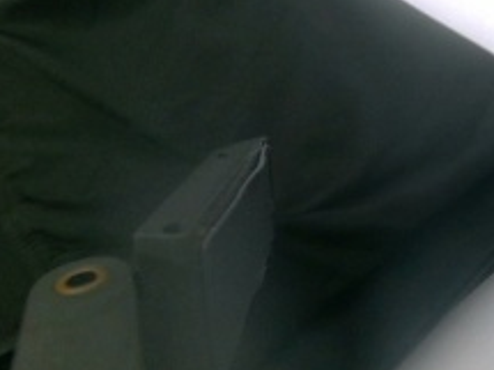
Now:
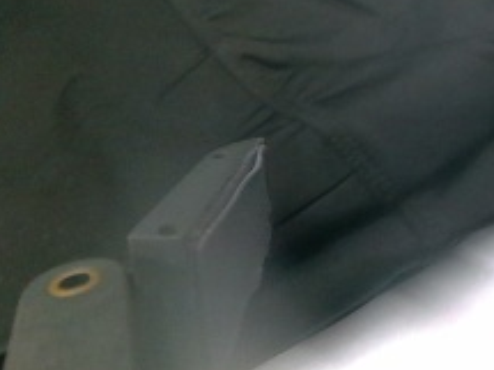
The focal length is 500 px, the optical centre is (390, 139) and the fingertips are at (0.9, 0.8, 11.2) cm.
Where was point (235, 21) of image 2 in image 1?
[34, 180]
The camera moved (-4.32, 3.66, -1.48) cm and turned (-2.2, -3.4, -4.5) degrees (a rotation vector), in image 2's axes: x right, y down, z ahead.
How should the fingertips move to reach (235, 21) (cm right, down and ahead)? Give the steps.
Same point in image 1: (34, 180)
Lens distortion: small
Corrected for the turn = (34, 180) rotated by (2.2, 3.4, 4.5) degrees = (76, 134)
Parallax in x = 76 − 235 = -159 px
Pixels from centre = 76 − 390 = -314 px
Depth = (focal length × move right − pixels from centre × move ahead) ÷ parallax = (500 × (-4.32) − (-314) × (-1.48)) ÷ (-159) = (-2160 − 464.72) ÷ (-159) = -2624.72 ÷ (-159) = 16.5 cm
Right of the camera = (x − centre x) × depth ÷ focal length = (235 − 390) × 16.5 ÷ 500 = -5.1 cm
Down from the camera = (y − centre y) × depth ÷ focal length = (21 − 139) × 16.5 ÷ 500 = -3.9 cm
From the fingertips = (right, down, depth) − fingertips = (-5.1, -3.9, 16.5) − (0.9, 0.8, 11.2) = (-6.0, -4.7, 5.3) cm
Between the fingers? no
